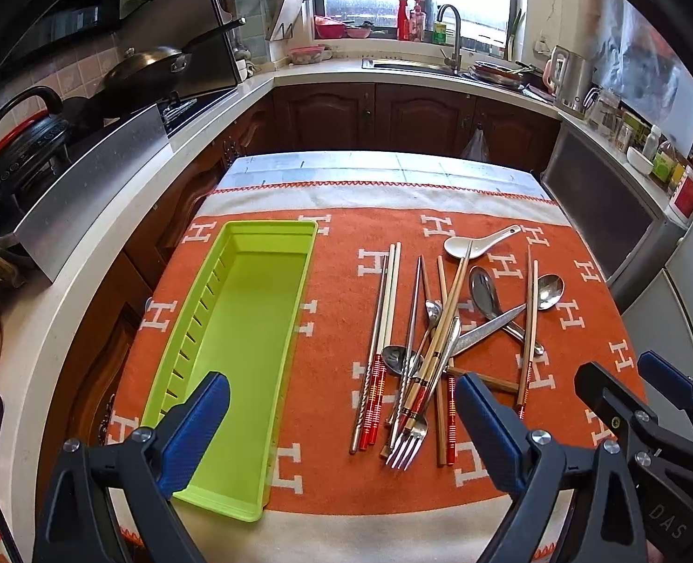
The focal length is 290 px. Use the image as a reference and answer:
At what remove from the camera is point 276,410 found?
0.19 metres

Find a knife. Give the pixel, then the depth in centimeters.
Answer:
[489,328], 27.3 centimeters

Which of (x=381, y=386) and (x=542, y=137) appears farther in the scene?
(x=542, y=137)

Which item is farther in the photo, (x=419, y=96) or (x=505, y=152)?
(x=505, y=152)

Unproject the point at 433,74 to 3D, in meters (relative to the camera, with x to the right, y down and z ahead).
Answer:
(0.318, -0.755, 0.805)

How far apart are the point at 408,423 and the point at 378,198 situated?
1.070ft

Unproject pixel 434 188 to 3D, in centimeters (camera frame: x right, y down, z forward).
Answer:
(14.8, -15.8, 45.0)

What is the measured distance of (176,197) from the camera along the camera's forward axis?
0.43 m

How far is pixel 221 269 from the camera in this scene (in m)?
0.32

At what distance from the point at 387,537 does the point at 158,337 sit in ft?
1.02

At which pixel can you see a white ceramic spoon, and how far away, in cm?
[475, 242], 35.4 cm

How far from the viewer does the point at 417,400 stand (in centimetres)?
22.5

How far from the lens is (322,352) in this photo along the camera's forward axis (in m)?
0.27

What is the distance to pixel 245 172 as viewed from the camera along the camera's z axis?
50.4 centimetres

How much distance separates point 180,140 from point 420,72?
33.53 inches

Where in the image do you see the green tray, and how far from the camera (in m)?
(242, 335), 0.278 m

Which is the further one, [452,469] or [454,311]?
[454,311]

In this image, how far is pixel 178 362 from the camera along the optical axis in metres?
0.23

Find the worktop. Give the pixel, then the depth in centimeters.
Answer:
(387,531), 16.1 centimeters

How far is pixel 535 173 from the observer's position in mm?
962

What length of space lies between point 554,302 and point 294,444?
0.33 m
